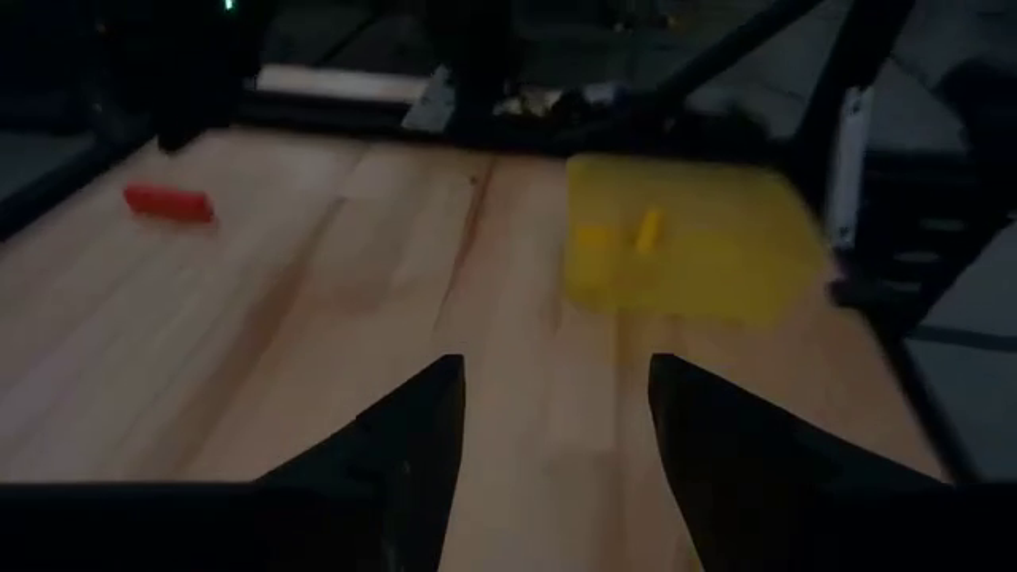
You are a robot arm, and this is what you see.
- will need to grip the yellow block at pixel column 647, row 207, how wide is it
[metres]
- 0.180m
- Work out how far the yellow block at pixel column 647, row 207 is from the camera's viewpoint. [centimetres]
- 45.9cm
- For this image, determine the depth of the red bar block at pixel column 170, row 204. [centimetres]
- 46.2cm
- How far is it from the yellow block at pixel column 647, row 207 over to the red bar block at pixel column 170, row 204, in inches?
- 16.9in
